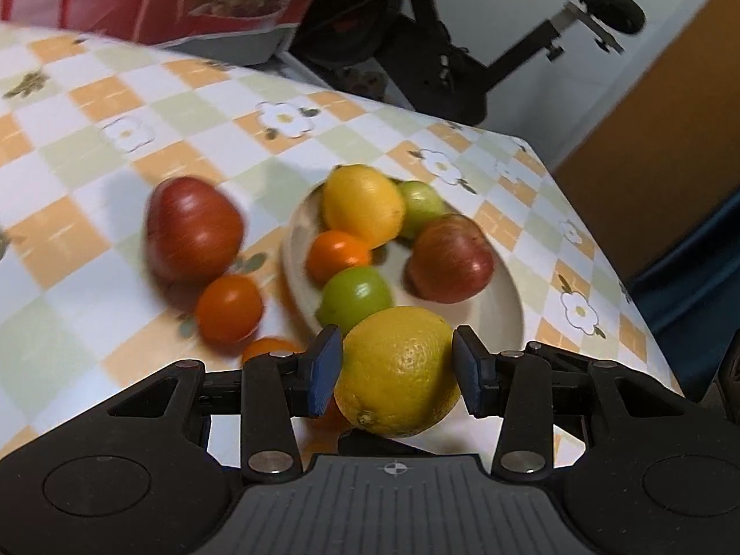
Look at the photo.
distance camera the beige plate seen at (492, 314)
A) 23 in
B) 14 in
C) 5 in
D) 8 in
B) 14 in
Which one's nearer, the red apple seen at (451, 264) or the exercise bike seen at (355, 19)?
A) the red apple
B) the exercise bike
A) the red apple
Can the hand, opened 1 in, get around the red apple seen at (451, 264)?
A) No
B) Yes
A) No
